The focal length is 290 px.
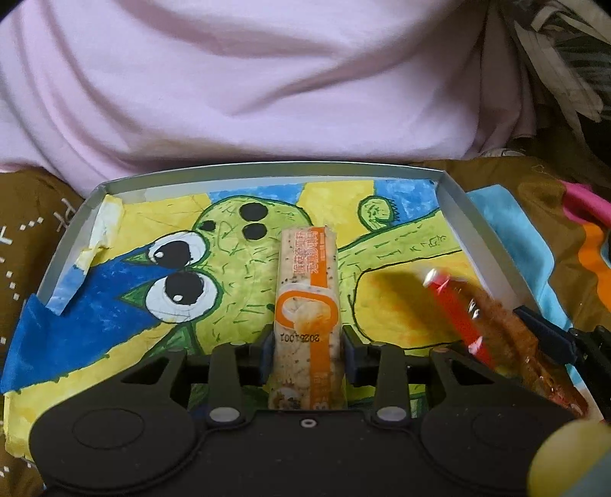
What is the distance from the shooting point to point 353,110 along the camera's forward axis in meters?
0.266

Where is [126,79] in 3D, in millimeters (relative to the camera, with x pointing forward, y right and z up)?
(186, -171, 173)

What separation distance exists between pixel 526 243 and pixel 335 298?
17.1cm

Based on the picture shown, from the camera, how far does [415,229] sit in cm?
24.6

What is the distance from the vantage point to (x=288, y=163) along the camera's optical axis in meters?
0.251

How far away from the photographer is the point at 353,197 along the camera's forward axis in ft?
0.853

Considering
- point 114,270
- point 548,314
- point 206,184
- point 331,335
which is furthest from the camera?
point 206,184

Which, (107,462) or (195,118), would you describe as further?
(195,118)

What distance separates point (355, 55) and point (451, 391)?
0.300m

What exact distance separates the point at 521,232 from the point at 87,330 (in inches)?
13.81

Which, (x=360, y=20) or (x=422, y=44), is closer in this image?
(x=360, y=20)

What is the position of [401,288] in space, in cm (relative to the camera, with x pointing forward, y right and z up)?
(20.3, 6.8, -1.8)

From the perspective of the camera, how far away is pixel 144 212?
23.8 cm

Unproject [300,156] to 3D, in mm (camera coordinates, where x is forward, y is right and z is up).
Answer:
(260, -8, 102)

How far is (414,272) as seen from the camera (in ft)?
0.701

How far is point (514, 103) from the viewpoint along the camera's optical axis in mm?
282

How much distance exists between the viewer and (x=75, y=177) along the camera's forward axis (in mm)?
204

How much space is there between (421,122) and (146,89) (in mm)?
293

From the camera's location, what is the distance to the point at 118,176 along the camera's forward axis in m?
0.236

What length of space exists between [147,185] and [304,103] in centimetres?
17.4

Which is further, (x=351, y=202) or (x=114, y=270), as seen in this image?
(x=351, y=202)

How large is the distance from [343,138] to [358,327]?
18.6 centimetres

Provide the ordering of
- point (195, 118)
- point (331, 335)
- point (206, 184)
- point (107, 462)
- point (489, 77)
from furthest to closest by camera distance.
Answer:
point (489, 77) > point (206, 184) > point (195, 118) > point (331, 335) > point (107, 462)
